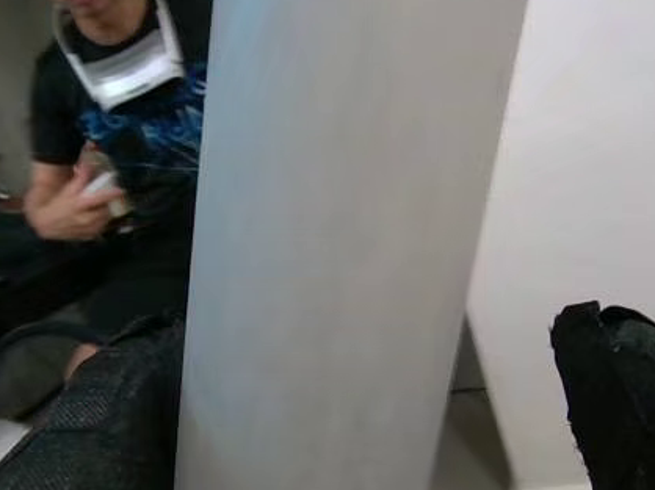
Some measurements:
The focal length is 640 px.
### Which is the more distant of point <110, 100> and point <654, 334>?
point <110, 100>

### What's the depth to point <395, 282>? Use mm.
69

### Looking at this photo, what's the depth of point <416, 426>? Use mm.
75

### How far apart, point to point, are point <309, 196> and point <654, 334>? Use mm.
52

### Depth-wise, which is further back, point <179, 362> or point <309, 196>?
point <179, 362>

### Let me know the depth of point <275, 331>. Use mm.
69

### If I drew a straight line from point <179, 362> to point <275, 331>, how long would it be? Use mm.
24

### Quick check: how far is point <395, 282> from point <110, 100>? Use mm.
1125

